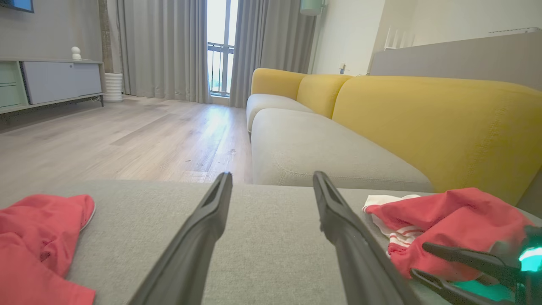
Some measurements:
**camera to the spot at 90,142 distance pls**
138.5 cm.

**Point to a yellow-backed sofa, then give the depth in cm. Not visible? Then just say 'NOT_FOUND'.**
423,123, 78.7 cm

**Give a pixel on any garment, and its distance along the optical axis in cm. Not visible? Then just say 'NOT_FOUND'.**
453,220, 25.2 cm

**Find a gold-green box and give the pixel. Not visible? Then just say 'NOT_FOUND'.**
NOT_FOUND

